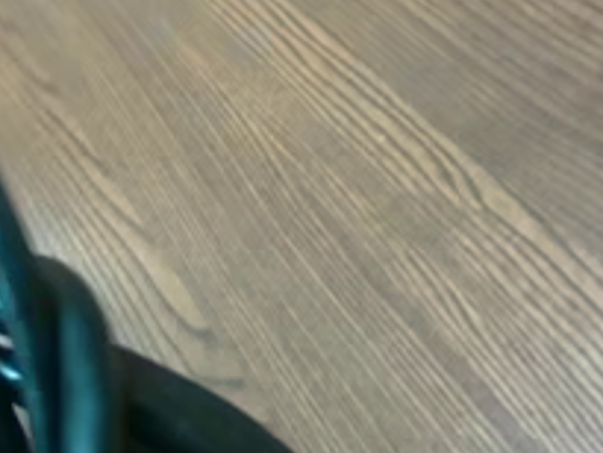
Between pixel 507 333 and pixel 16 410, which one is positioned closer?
pixel 16 410

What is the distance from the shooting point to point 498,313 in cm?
47.5

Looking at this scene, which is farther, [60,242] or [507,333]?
[60,242]

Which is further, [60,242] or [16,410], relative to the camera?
[60,242]

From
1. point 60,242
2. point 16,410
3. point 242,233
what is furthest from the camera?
point 60,242

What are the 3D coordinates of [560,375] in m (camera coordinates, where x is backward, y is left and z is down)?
(-0.450, -0.107, 0.064)

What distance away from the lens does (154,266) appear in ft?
1.898

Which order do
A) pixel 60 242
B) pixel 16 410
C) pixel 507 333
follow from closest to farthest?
pixel 16 410
pixel 507 333
pixel 60 242

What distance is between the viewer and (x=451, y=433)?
0.457 m

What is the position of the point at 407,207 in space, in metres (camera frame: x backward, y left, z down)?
(-0.523, -0.051, -0.010)

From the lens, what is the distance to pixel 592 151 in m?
0.495

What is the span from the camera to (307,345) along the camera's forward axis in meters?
0.508

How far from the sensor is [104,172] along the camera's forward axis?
640 mm

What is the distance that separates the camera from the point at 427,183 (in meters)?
0.525

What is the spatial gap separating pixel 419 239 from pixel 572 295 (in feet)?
0.260

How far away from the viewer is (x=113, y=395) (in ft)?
0.285

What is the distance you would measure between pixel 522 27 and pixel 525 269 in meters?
0.143

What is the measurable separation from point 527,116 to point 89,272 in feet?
0.889

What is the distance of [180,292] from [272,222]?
6.7 cm

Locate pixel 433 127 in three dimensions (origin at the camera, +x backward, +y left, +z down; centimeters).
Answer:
(-54.1, -6.7, -5.3)

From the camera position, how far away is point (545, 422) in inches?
17.43

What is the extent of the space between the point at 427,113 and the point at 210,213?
137 mm

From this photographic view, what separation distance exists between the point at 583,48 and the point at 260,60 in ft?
0.632
